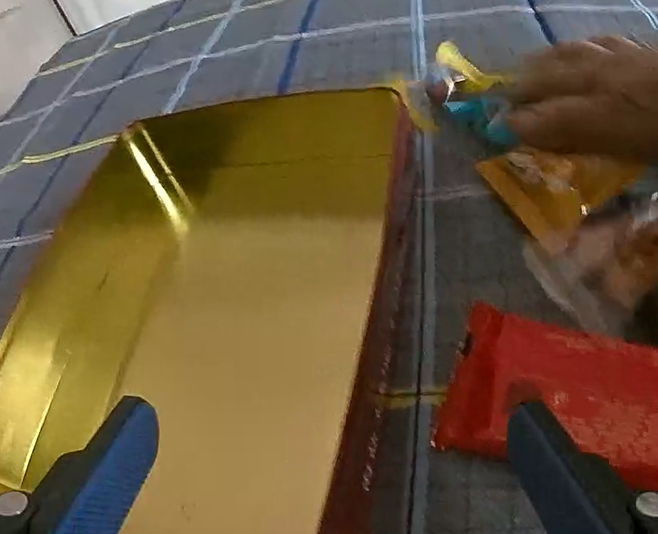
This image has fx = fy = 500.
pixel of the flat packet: (589, 406)
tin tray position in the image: (212, 350)
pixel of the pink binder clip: not in this picture
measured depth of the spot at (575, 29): 30.5 cm
